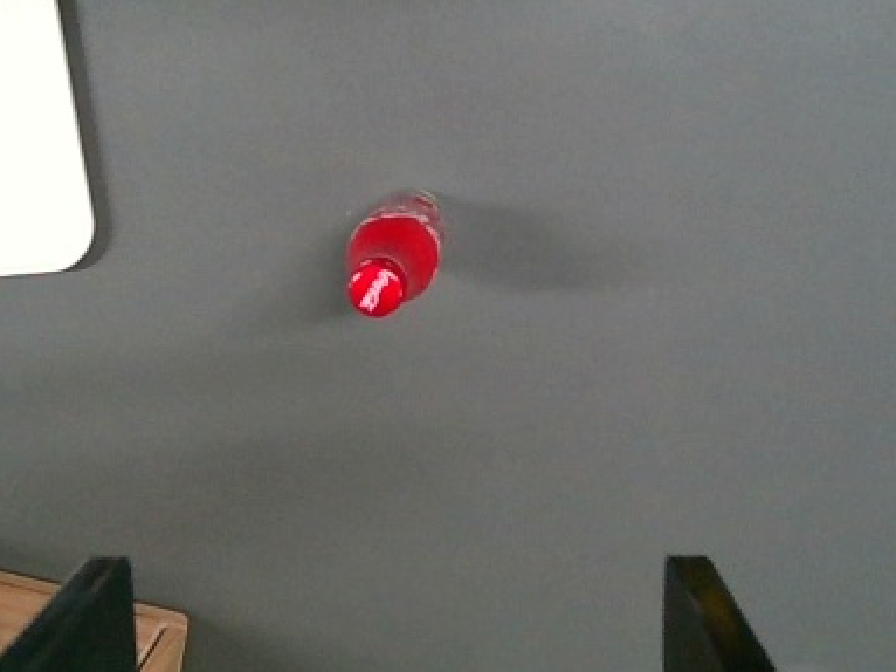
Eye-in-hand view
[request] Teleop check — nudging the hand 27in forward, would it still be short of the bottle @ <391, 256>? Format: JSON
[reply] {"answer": false}
